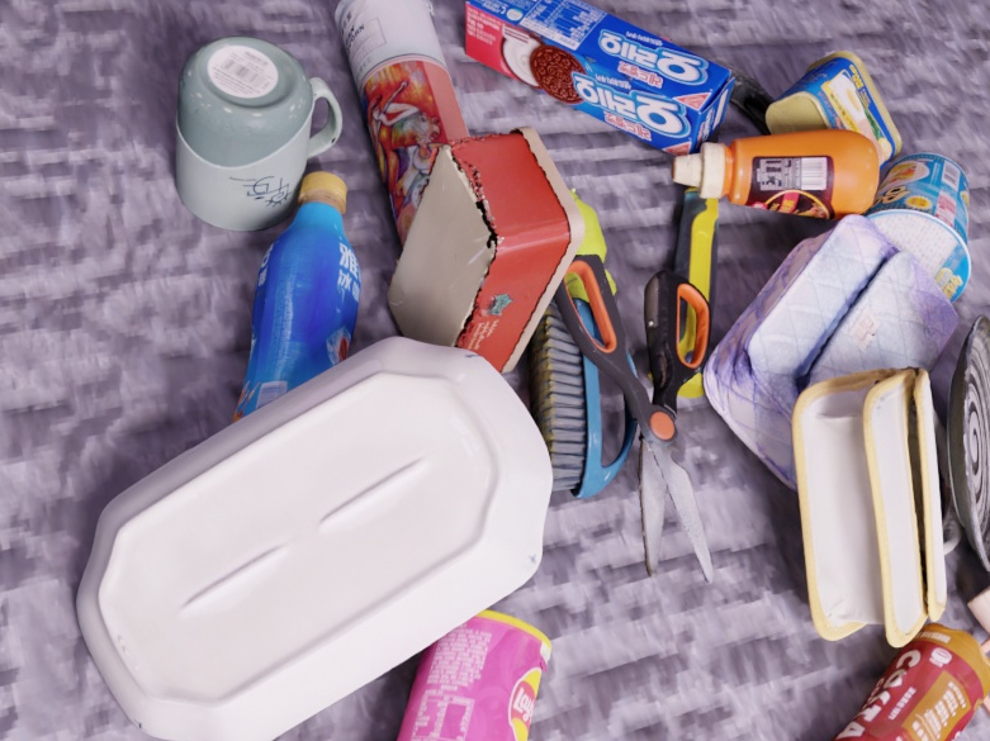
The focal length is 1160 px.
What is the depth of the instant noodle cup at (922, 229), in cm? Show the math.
Endpoints: (948, 158), (948, 299)
Actual size ≈ 11.1 cm
Apparent size = 299 - 158 = 141 px
Depth = focal length × actual size / apparent size = 1160 × 11.1 / 141 = 91.3 cm
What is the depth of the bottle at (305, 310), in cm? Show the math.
Endpoints: (321, 170), (284, 394)
Actual size ≈ 14.1 cm
Apparent size = √((321 - 284)² + (394 - 170)²) = 227 px
Depth = focal length × actual size / apparent size = 1160 × 14.1 / 227 = 72.1 cm
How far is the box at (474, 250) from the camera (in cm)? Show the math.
Endpoints: (531, 128), (447, 346)
Actual size ≈ 14.4 cm
Apparent size = √((531 - 447)² + (346 - 128)²) = 234 px
Depth = focal length × actual size / apparent size = 1160 × 14.4 / 234 = 71.4 cm
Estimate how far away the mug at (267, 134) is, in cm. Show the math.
Endpoints: (254, 37), (254, 231)
Actual size ≈ 12.7 cm
Apparent size = 231 - 37 = 194 px
Depth = focal length × actual size / apparent size = 1160 × 12.7 / 194 = 75.9 cm
